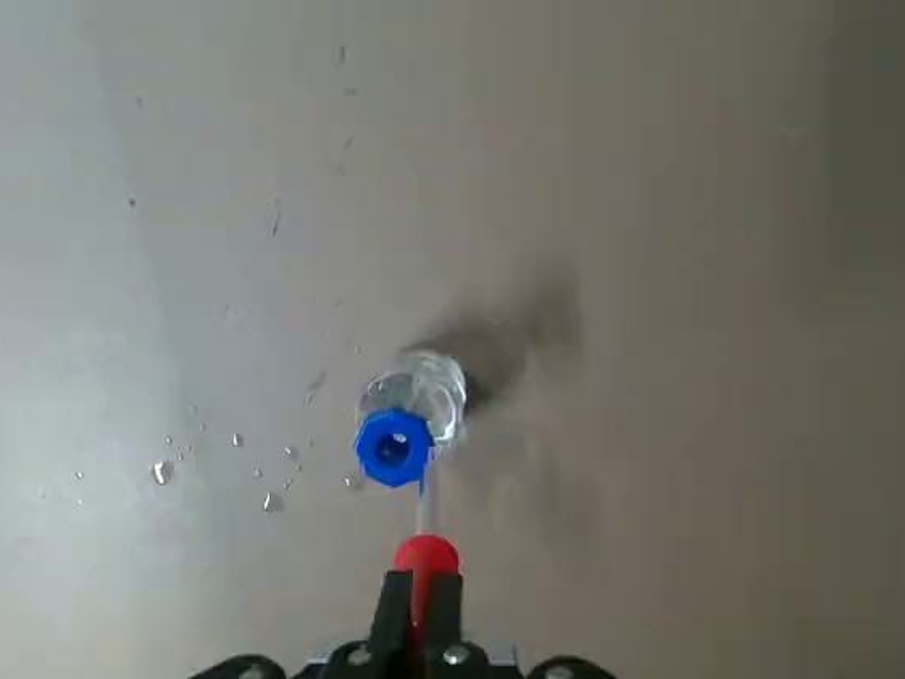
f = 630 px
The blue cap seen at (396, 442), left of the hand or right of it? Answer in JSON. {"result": "left"}
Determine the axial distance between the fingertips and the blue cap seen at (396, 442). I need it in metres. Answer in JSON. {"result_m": 0.140}
